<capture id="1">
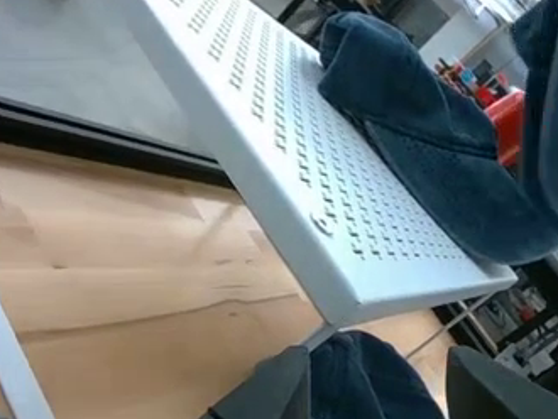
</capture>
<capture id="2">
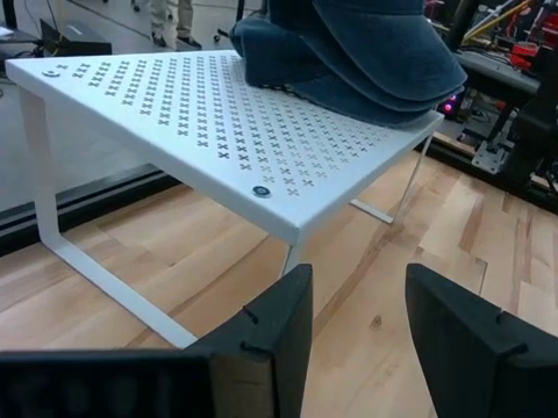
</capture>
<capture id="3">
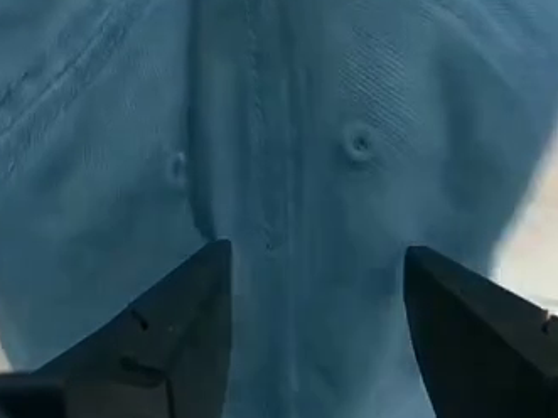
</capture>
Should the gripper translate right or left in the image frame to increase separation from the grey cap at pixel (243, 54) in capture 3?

Right

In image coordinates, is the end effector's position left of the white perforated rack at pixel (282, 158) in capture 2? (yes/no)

No

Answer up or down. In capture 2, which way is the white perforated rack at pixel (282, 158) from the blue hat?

Down

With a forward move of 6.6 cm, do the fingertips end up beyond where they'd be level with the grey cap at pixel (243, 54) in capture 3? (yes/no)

Yes

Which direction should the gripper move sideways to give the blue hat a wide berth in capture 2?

Right

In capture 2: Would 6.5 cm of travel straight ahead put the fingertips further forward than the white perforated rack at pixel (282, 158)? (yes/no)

No

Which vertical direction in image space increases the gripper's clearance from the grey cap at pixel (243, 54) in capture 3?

Down

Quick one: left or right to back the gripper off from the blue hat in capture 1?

Left

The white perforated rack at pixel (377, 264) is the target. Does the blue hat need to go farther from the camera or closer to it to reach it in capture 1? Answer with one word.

Closer

